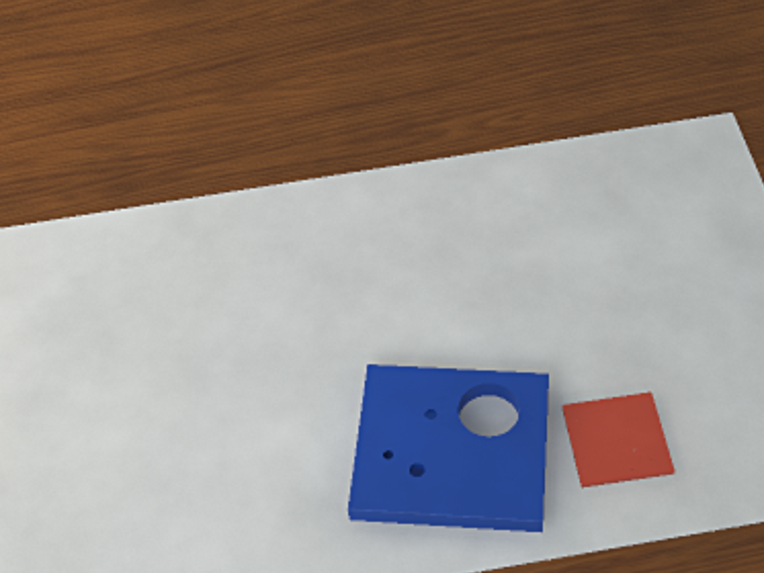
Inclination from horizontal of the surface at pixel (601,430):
0°
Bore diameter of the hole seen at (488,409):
32 millimeters
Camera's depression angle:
53°
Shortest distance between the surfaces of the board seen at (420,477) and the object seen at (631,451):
8 millimeters
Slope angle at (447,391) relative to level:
1°
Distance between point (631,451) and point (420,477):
108 millimeters
